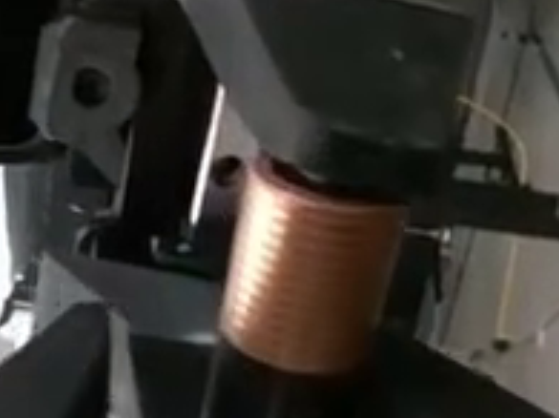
Estimate the distance that separates the spot at pixel x=273, y=201 and the spot at pixel x=328, y=353. Use cm. Reply in plain English.
Answer:
1.6 cm
How far into the scene is the spot at pixel x=316, y=330, counting from the camera, in cm? Reply in plain English.
Answer:
Its depth is about 9.1 cm.
How far apart are the spot at pixel x=10, y=390 and the spot at pixel x=385, y=347 in real space, point to point, in cm? Reply in plain English.
Answer:
The distance is about 3.7 cm.
